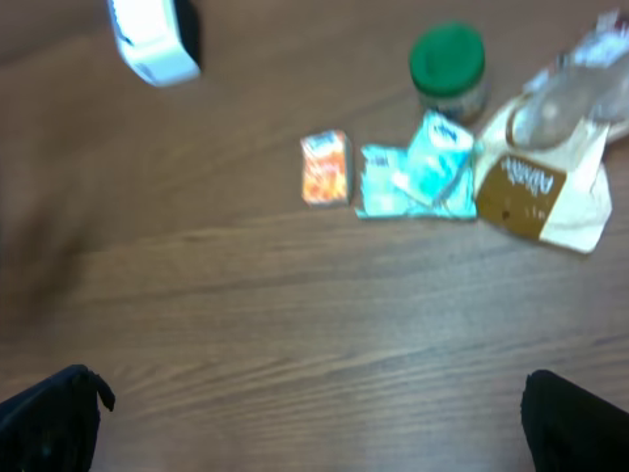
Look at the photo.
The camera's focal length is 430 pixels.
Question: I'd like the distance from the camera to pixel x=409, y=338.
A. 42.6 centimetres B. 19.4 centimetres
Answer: A.

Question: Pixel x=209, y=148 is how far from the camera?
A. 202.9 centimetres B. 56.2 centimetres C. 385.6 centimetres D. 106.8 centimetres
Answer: B.

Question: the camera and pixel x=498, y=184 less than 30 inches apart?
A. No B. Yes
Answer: B.

